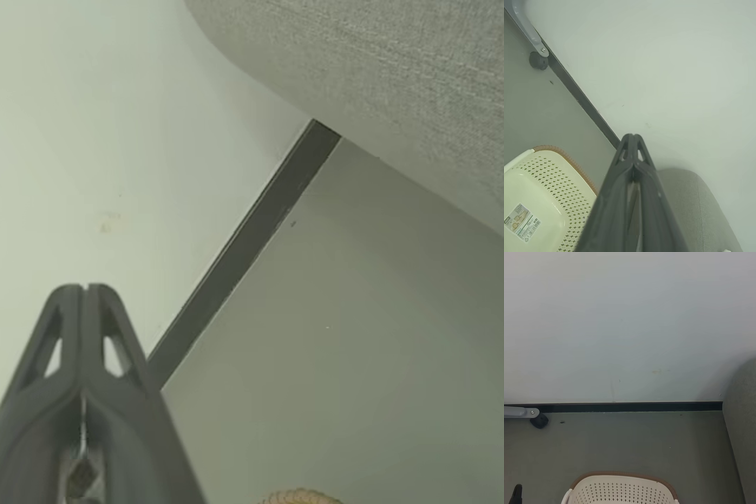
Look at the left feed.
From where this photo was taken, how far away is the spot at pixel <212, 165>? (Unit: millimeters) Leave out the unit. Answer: 690
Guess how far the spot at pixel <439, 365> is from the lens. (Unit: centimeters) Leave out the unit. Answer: 56.8
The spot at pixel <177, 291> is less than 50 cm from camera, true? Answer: no
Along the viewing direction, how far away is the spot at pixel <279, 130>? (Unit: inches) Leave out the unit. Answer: 27.7
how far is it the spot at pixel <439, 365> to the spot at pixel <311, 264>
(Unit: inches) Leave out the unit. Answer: 7.9
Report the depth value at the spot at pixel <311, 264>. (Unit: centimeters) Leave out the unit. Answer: 72.1
